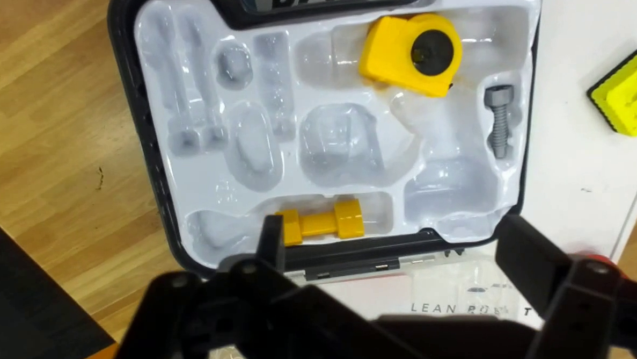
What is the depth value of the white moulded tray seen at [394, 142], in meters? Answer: 0.31 m
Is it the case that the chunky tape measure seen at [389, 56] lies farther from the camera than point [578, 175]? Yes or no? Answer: no
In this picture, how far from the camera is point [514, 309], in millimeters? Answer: 412 mm
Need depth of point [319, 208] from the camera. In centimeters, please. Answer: 31 cm
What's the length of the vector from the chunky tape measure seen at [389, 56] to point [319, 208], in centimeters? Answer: 13 cm
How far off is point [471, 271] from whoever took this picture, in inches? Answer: 15 in
